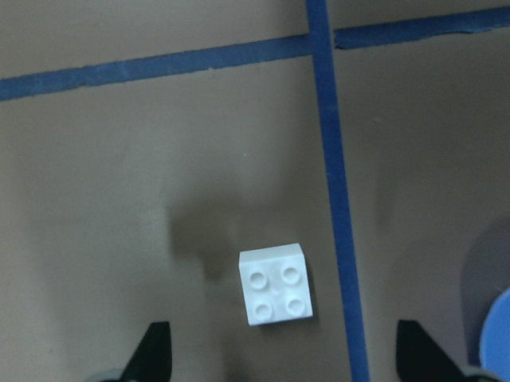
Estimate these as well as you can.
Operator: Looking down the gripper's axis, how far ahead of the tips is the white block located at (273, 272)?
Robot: 1.4 cm
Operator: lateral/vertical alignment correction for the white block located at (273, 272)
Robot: left by 0.5 cm, up by 1.9 cm
